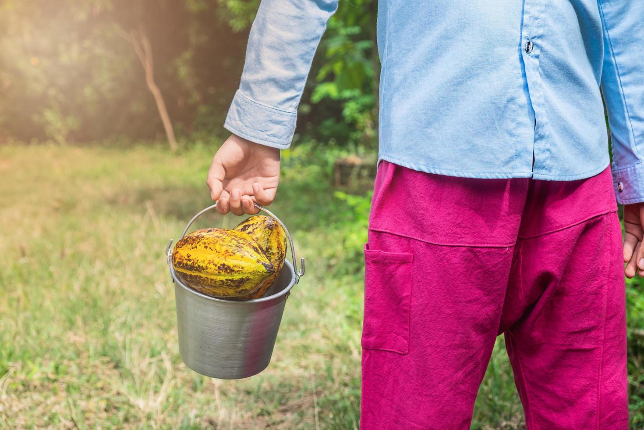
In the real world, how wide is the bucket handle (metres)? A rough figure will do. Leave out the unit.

0.2

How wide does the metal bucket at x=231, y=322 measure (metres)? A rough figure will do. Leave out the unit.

0.2

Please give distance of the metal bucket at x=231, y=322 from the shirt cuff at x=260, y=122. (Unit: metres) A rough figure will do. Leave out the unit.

0.3

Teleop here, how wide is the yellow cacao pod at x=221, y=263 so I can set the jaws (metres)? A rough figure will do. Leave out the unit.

0.1

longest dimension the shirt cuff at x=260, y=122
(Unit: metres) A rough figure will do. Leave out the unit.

0.1

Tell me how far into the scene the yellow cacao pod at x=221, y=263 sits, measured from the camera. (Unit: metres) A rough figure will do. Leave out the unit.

1.4

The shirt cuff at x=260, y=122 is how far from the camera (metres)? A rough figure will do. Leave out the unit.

1.4

